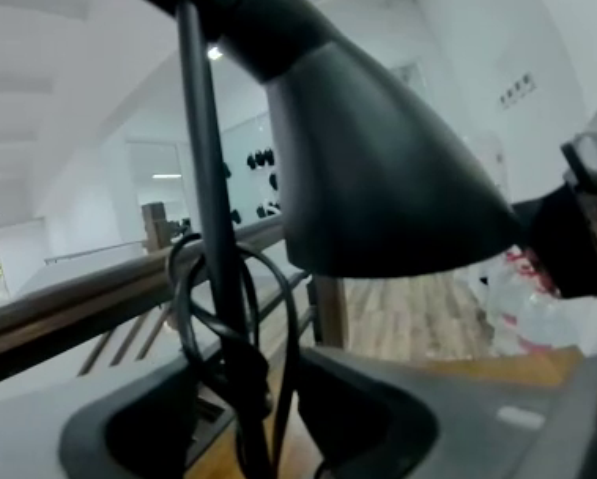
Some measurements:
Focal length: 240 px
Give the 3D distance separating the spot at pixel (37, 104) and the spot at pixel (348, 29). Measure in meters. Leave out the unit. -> 4.575
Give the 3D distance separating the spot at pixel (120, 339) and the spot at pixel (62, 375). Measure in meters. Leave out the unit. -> 0.493
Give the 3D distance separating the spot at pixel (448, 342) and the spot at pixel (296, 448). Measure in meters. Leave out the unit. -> 1.779
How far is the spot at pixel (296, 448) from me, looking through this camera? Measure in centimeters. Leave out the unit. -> 29.4
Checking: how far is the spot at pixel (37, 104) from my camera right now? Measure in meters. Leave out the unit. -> 1.872
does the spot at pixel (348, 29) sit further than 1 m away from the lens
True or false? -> true
